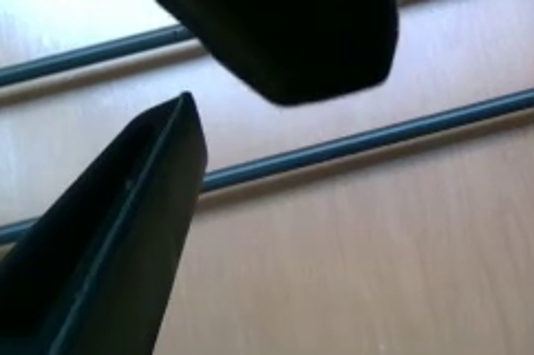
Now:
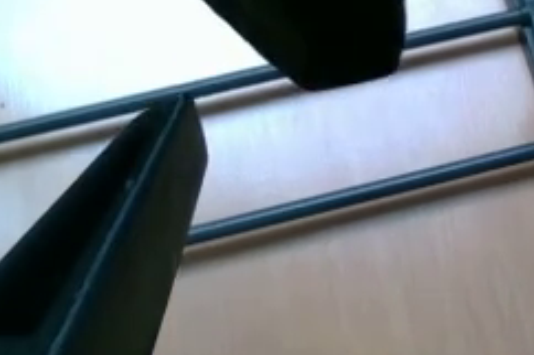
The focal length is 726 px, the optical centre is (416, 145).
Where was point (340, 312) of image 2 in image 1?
[349, 263]
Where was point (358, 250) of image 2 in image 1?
[367, 199]
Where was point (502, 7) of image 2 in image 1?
out of view
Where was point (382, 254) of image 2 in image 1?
[392, 203]
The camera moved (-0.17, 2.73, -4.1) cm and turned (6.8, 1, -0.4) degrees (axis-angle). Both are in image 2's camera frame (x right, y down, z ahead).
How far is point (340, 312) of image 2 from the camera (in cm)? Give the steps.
In image 1: (349, 263)
Lens distortion: small
With the camera's turn undone = (349, 263) rotated by (-6.8, -1, 0.4) degrees = (333, 353)
Shift in y = 353 - 312 = 41 px
Pixels from centre = 353 - 145 = 208 px
Depth = (focal length * move down - pixels from centre * move ahead) / shift = (726 * 2.73 - 208 * (-4.1)) / 41 = (1981.98 - (-852.8)) / 41 = 2834.78 / 41 = 69.1 cm
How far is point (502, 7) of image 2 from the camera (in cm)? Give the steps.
In image 1: out of view, so can't triangulate
Depth by eye ~ 81.6 cm
